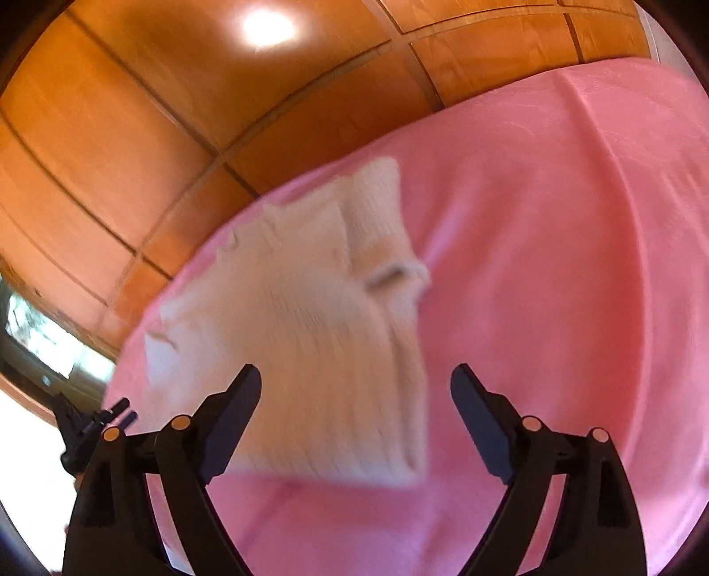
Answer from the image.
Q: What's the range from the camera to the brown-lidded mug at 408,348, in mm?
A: not found
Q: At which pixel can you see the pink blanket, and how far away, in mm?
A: 554,266, 151 mm
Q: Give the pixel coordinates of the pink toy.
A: not found
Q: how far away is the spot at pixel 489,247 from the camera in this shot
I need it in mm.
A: 190 mm
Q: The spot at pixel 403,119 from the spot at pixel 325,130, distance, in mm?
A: 137 mm
